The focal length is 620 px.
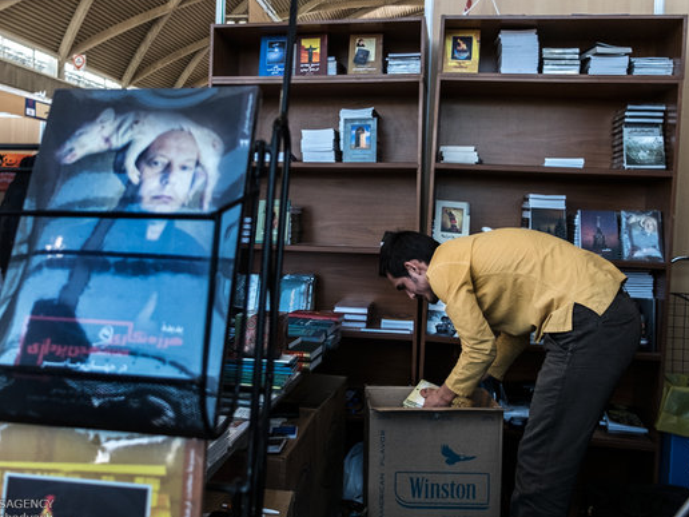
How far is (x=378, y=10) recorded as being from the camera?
53.3 ft

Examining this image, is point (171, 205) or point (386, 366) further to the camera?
point (386, 366)

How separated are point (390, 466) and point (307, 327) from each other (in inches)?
25.3

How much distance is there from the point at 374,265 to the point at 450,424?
1196 millimetres

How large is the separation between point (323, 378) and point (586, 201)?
61.3 inches

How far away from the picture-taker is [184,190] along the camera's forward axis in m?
0.82

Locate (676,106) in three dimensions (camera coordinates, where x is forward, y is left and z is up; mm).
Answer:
(2685, -1411, 648)

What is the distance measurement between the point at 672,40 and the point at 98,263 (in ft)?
9.33

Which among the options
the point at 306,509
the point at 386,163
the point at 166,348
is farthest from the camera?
the point at 386,163

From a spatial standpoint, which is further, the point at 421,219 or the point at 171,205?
the point at 421,219

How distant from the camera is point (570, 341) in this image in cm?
201

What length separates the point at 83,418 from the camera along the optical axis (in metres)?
0.72

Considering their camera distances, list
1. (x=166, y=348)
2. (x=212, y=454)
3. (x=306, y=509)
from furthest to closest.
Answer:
(x=306, y=509) > (x=212, y=454) > (x=166, y=348)

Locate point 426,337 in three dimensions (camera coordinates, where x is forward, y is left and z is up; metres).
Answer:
(2.86, -0.38, -0.36)

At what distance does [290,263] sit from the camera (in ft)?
10.8

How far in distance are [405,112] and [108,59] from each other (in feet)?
32.6

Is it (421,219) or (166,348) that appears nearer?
(166,348)

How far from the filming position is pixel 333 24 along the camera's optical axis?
9.46ft

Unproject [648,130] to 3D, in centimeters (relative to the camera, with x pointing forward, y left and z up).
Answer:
(280, -135, 57)

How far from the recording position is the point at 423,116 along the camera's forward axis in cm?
286

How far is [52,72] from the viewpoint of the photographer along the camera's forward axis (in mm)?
9952

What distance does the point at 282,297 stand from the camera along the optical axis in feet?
10.3

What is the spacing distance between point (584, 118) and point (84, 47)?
9720mm
